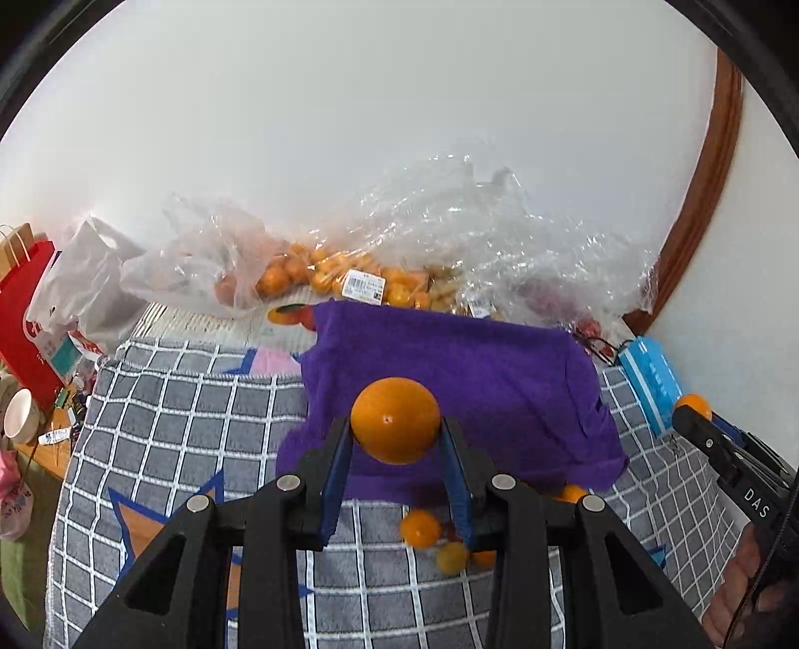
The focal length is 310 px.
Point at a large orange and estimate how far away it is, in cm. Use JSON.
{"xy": [395, 418], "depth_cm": 10.6}
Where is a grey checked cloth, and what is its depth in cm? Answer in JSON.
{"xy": [168, 420], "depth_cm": 24.1}
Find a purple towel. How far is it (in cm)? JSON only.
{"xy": [520, 391], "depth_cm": 34.6}
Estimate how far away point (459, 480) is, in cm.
8.0
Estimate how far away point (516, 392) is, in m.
0.35
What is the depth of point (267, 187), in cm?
37.6
